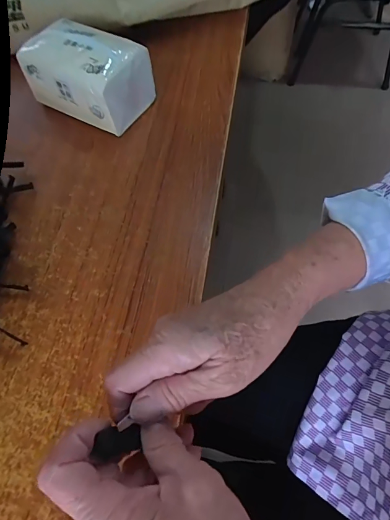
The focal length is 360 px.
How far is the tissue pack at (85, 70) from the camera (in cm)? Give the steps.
Edge pixels: (22, 45), (154, 101)
Physical span: about 17.4 cm
Span in pixels = sqrt((154 - 22)^2 + (101 - 45)^2) = 143 px
Depth = focal length * physical span / span in pixels = 360 * 17.4 / 143 = 43.8 cm
